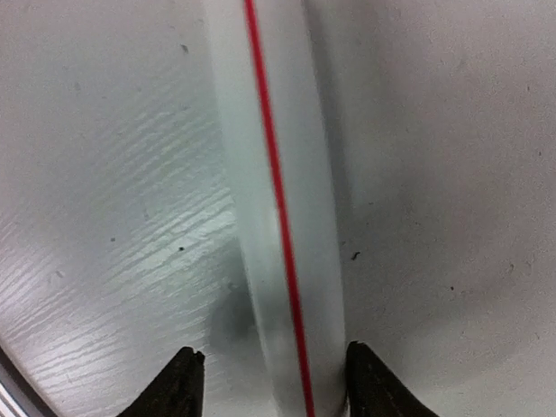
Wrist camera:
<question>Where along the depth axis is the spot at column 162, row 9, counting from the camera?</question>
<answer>8.2 centimeters</answer>
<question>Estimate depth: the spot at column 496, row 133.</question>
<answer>8.5 centimeters</answer>
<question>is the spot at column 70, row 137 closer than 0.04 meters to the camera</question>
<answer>no</answer>
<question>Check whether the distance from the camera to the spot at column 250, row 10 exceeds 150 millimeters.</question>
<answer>no</answer>
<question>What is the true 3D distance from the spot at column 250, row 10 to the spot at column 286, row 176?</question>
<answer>5.2 centimeters</answer>
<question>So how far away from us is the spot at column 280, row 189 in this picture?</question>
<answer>8.9 centimeters</answer>
